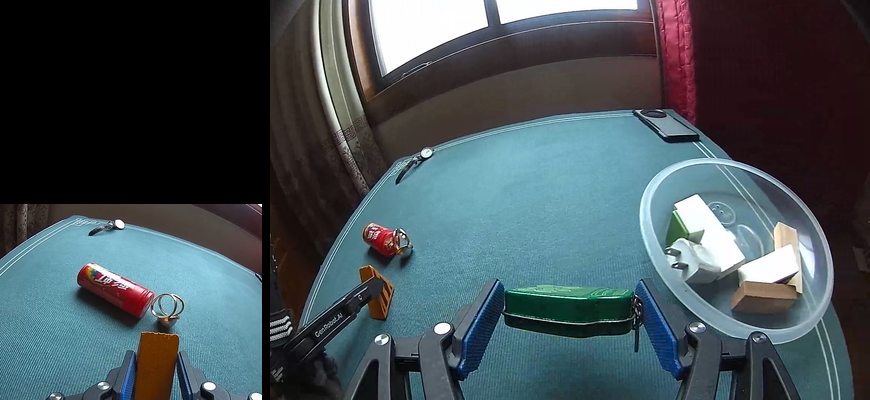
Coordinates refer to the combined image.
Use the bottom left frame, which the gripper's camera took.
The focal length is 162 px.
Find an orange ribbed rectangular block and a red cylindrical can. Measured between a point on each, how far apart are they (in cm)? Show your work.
Orange ribbed rectangular block: at (156, 366), depth ≈ 11.2 cm
Red cylindrical can: at (115, 290), depth ≈ 16.4 cm
Difference in the image plane ≈ 7.5 cm
Depth difference = 16.4 - 11.2 = 5.2 cm
Straight-line distance = √(difference in the image plane² + depth difference²) = √(7.5² + 5.2²) = 9.1 cm
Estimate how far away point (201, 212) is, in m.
0.535
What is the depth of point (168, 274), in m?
0.270
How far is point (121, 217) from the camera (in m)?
0.556
